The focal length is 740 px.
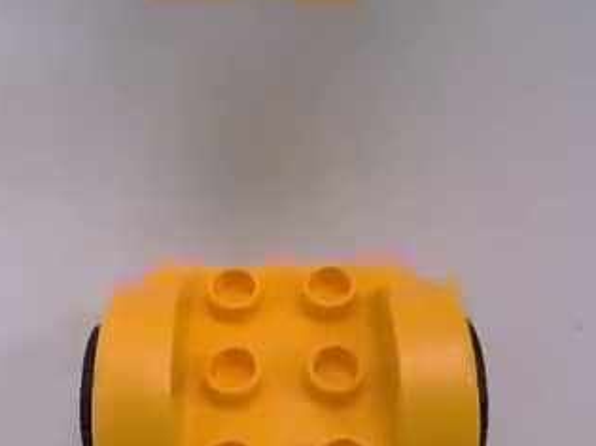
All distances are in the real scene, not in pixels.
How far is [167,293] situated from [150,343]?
1.2 cm

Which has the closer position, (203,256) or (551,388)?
(551,388)

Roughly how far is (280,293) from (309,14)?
0.12 meters

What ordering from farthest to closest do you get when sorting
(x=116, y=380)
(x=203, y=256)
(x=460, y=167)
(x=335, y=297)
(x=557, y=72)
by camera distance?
(x=557, y=72) → (x=460, y=167) → (x=203, y=256) → (x=335, y=297) → (x=116, y=380)

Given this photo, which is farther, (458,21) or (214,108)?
(458,21)

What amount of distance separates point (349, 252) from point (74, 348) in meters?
0.06

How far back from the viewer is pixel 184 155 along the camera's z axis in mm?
182

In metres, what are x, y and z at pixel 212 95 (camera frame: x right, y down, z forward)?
(-0.023, -0.034, 0.198)

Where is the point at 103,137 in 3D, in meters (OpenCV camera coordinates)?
(-0.049, -0.021, 0.186)

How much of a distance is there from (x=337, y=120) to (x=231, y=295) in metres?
0.08

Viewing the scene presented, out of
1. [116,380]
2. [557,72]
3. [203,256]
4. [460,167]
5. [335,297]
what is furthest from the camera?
[557,72]

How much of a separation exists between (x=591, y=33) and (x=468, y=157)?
7.1 cm

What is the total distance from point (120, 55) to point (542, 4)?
0.420 feet

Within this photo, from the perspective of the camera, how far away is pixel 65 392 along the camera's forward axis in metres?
0.14

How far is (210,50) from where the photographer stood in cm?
21.3

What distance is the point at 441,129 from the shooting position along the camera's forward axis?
191 millimetres

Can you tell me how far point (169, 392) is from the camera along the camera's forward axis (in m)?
0.10

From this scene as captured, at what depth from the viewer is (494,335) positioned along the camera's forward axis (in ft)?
0.49

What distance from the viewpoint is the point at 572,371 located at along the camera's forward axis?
0.14 m

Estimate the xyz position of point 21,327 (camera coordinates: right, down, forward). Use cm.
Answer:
(-5.6, 2.1, 14.6)

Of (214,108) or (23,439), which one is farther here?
(214,108)

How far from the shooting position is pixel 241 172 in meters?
0.18

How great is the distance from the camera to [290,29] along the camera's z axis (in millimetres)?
221
